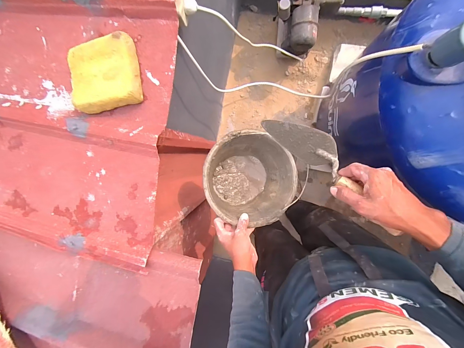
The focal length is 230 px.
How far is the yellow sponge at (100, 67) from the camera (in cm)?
45.8
